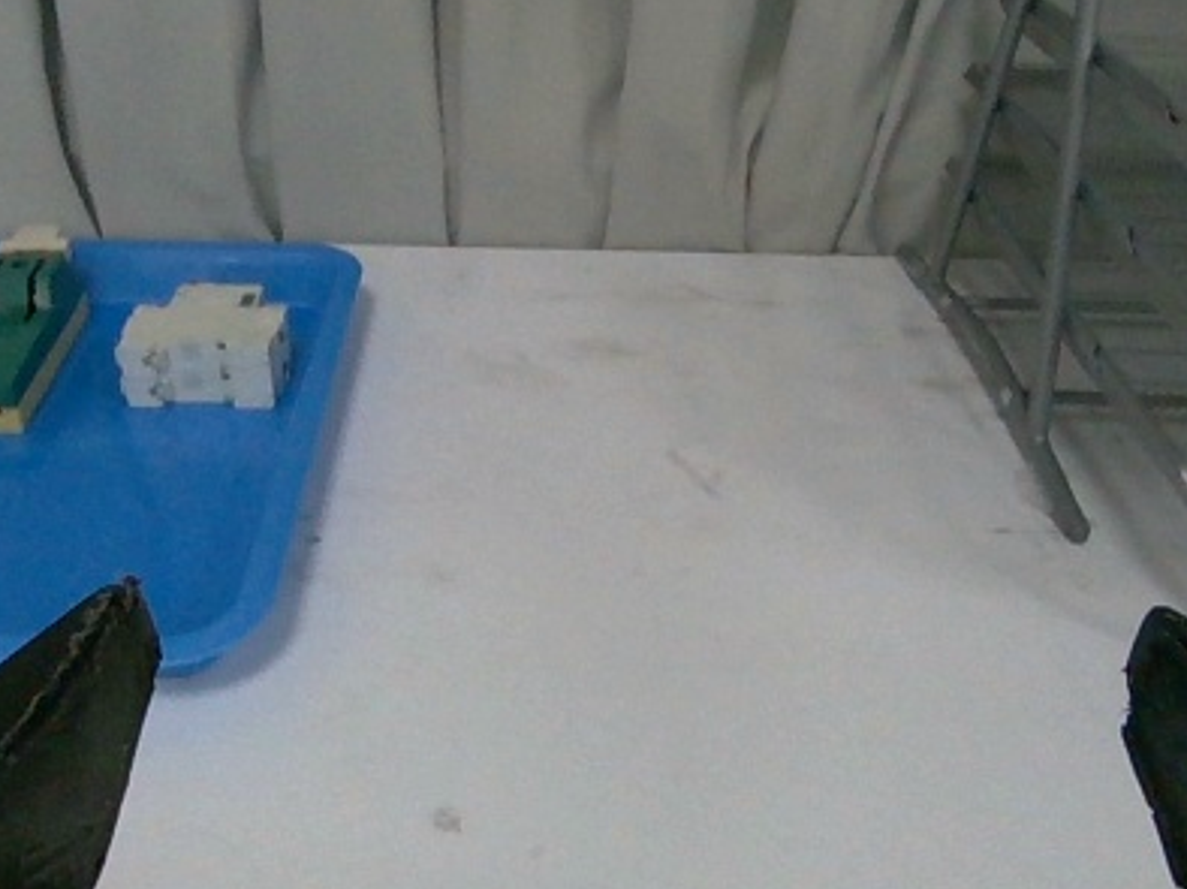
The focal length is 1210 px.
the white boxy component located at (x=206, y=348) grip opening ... 82mm
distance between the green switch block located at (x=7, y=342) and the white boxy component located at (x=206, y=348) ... 105mm
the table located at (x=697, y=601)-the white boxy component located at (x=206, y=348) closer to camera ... the table
